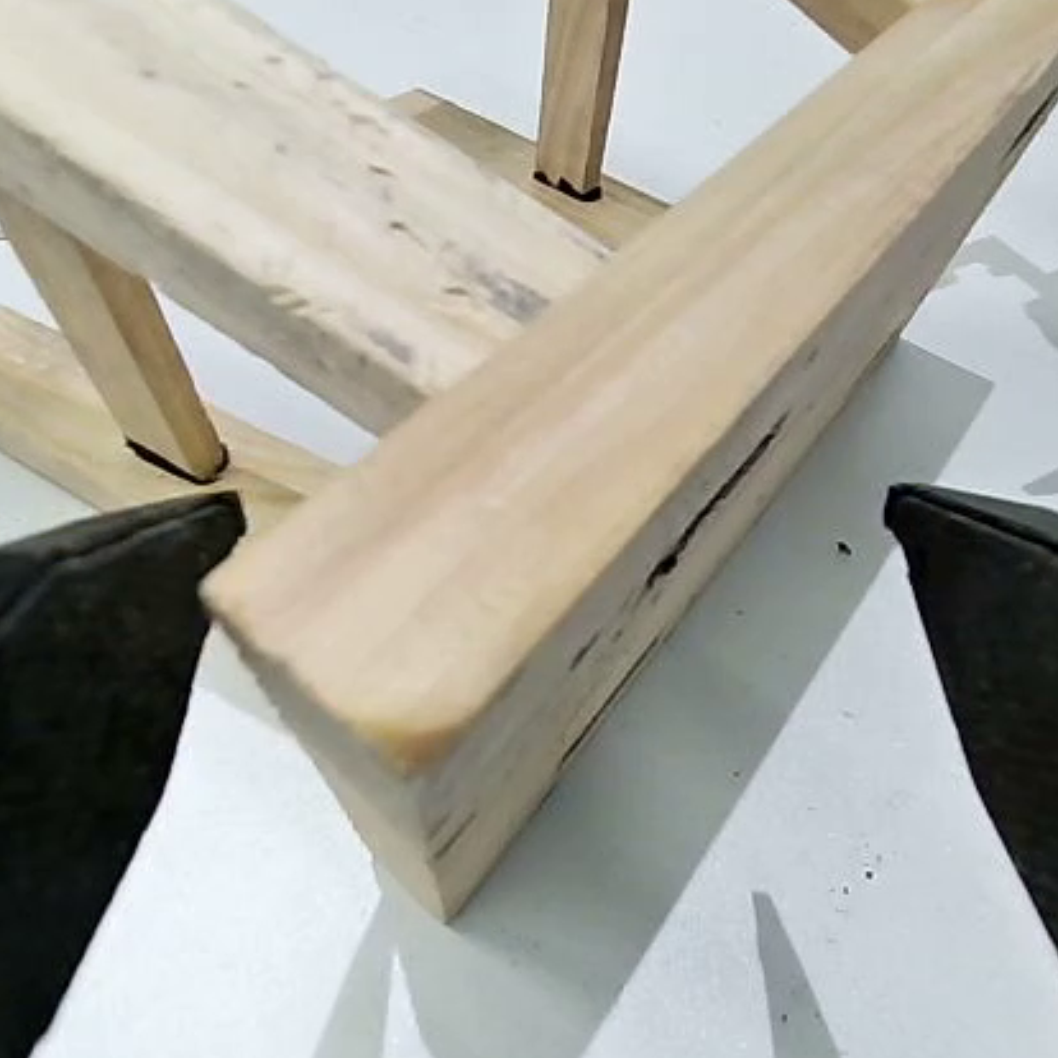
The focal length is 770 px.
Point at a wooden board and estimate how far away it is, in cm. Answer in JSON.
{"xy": [205, 154], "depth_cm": 10.3}
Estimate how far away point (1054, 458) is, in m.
0.250
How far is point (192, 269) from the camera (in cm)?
10.0
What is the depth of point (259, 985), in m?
0.148
